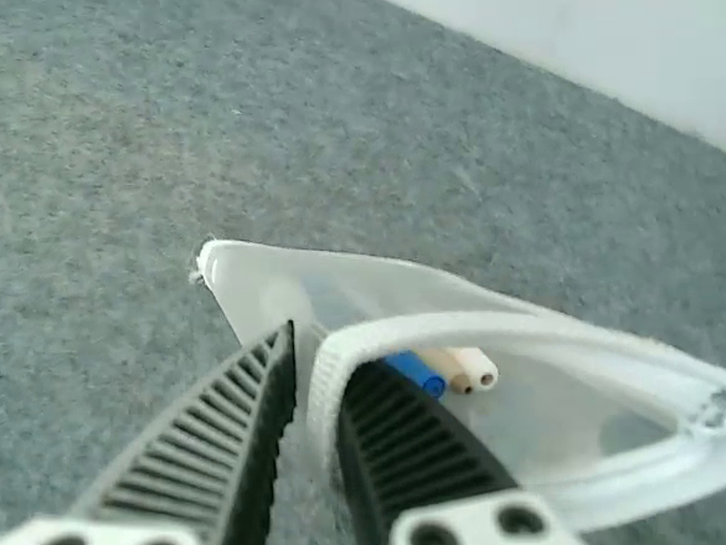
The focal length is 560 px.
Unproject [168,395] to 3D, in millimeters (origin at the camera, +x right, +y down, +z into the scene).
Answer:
(-102, 64, 291)

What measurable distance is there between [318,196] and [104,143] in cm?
13.9

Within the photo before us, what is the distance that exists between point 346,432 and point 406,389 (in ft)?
0.05

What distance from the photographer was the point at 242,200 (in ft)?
1.18

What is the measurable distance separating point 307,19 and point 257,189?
0.560 ft

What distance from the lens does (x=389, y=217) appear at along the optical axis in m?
0.38

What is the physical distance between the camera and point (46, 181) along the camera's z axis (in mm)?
336

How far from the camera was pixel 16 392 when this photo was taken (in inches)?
10.84

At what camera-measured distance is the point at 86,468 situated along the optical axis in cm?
26.7

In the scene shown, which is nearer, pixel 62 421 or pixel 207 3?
pixel 62 421

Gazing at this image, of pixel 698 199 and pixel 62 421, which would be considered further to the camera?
pixel 698 199

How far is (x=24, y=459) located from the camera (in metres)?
0.26

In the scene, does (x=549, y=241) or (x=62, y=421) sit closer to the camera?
(x=62, y=421)

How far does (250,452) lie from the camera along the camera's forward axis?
9.4 centimetres

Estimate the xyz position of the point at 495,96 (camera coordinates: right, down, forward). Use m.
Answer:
(0.108, -0.143, 0.459)

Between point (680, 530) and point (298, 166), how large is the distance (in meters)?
0.32

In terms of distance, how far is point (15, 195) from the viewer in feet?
1.08
